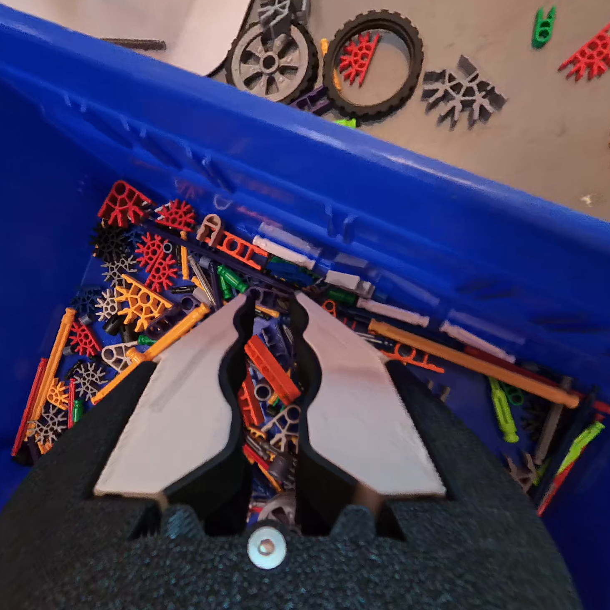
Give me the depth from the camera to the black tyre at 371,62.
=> ~6.9 in.
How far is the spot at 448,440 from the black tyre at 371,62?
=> ~7.0 in.
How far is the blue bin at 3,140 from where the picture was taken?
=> ~5.0 in.
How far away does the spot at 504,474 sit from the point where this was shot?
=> ~2.7 in.
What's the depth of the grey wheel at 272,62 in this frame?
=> ~7.0 in.
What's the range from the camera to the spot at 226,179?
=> ~4.6 in.
